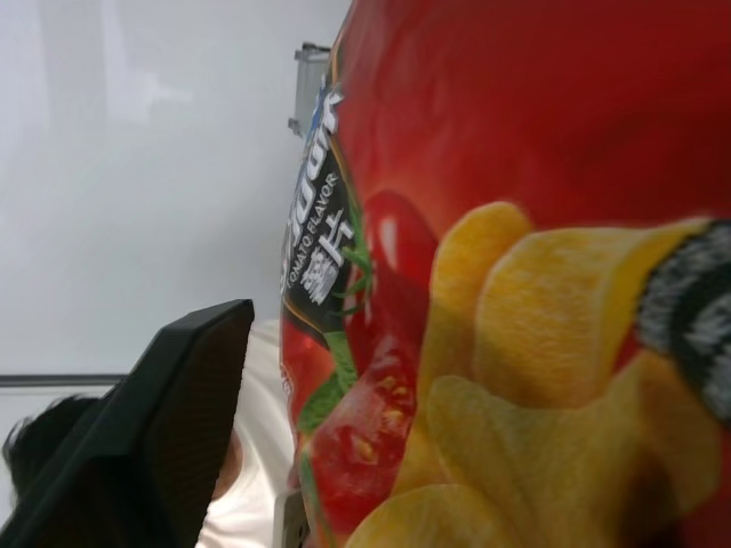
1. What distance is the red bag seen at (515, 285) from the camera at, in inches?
Its depth is about 2.6 inches.
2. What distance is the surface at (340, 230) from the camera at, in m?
Close to 0.113 meters.
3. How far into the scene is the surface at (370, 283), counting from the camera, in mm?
99 millimeters.
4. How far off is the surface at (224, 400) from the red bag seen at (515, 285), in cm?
It comes to 6.1 centimeters.
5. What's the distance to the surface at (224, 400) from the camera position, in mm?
I'd say 91 millimeters.
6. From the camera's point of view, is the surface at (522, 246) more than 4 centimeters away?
Yes
